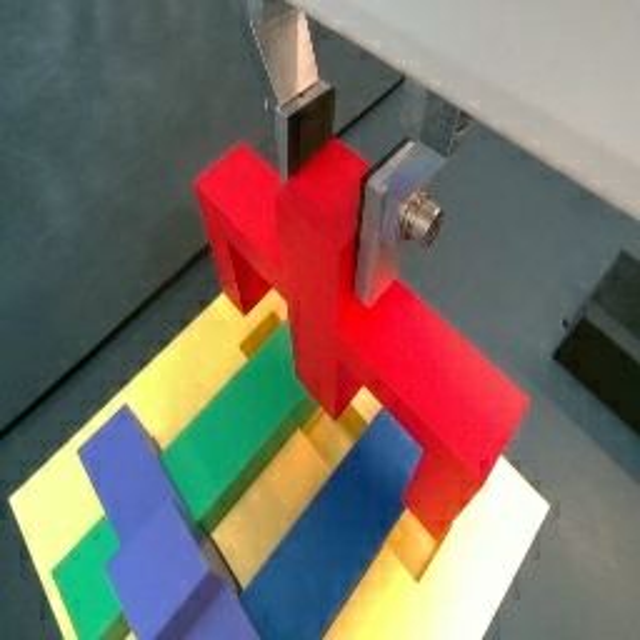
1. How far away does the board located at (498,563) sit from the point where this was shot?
21.5 centimetres
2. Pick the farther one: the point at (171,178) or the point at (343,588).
the point at (171,178)
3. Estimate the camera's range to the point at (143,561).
15.2 centimetres
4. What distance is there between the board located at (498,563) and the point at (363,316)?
14.5 centimetres
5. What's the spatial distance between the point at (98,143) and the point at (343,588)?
30.8 centimetres
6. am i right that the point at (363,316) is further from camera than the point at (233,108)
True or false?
false
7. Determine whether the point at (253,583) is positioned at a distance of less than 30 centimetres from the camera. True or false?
true
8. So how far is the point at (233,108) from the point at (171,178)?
7.9 centimetres
